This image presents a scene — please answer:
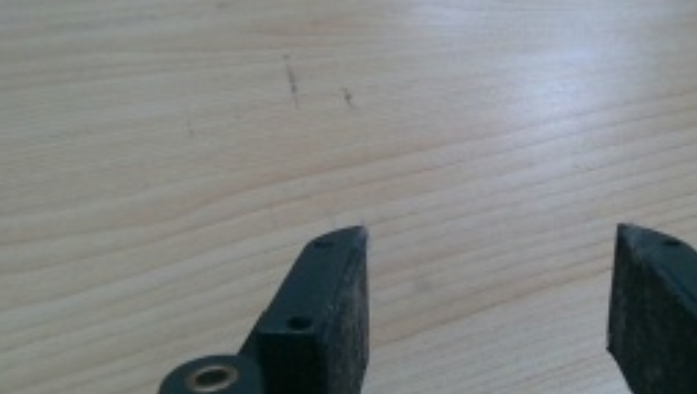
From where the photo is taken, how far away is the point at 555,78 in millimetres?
260

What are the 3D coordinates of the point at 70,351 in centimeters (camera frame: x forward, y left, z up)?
(17.6, 7.7, -4.4)

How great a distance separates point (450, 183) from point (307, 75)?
8.8 centimetres

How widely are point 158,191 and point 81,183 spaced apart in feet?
0.092

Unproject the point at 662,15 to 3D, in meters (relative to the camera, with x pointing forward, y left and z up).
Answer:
(0.295, -0.162, 0.094)

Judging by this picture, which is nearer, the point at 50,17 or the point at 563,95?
the point at 563,95

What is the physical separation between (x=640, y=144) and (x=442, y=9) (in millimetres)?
128

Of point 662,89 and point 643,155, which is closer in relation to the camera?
point 643,155

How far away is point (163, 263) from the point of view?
0.197m

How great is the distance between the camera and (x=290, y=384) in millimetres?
75

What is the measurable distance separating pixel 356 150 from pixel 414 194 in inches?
1.25

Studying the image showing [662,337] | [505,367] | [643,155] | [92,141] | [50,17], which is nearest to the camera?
[662,337]

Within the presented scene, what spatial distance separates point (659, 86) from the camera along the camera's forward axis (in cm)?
25.2

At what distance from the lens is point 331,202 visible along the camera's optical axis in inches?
8.34

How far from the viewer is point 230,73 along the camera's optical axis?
0.271m

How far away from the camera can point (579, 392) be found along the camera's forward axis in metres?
0.154

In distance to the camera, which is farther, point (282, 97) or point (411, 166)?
point (282, 97)

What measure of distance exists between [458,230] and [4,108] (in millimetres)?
188

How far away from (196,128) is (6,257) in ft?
0.260

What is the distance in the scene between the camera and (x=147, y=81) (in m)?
0.269

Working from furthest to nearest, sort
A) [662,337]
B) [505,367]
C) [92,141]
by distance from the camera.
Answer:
[92,141] > [505,367] > [662,337]

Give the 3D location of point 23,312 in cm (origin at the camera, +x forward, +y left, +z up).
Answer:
(18.7, 9.4, -3.4)

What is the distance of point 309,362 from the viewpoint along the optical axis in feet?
0.243
